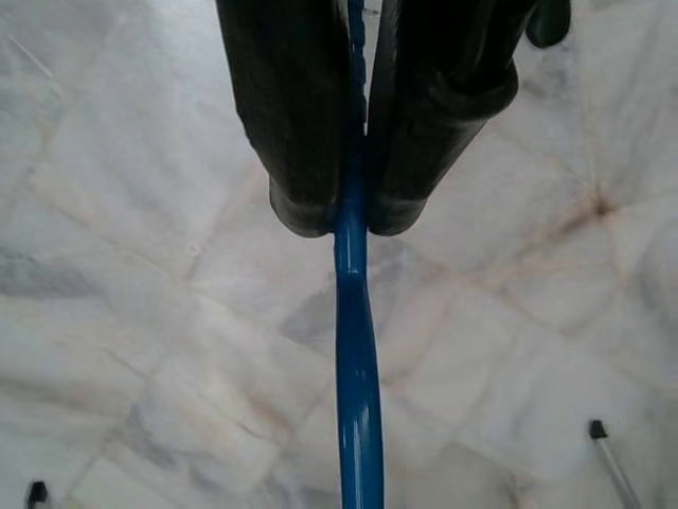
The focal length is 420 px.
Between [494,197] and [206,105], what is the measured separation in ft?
1.57

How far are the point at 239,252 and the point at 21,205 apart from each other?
0.35m

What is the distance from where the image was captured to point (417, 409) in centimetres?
80.7

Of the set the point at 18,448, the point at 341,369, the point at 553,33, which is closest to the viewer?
the point at 341,369

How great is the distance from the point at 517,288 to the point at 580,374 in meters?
0.23

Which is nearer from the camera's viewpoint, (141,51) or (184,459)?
(141,51)

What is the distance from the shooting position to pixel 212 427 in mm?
797

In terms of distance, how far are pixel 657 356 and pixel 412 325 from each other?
1.635ft

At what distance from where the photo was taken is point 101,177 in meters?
0.68

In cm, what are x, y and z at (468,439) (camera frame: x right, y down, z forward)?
(25.7, 34.9, 83.3)

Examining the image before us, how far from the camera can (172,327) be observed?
0.74 m

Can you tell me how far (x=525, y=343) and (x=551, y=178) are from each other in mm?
303

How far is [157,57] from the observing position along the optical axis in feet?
2.10

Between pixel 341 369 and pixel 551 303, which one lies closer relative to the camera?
pixel 341 369

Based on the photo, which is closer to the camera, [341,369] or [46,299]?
[341,369]

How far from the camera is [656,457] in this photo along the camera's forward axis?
0.86 meters

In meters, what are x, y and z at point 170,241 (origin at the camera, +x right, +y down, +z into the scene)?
(-0.278, -0.034, 0.707)

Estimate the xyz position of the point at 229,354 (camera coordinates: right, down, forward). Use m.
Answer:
(-0.193, 0.165, 0.758)

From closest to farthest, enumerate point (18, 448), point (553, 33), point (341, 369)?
1. point (341, 369)
2. point (553, 33)
3. point (18, 448)

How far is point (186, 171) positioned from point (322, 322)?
33.5 cm

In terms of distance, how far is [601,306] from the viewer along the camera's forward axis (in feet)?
2.59

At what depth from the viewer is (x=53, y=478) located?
81.4 centimetres

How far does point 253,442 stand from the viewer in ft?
2.65
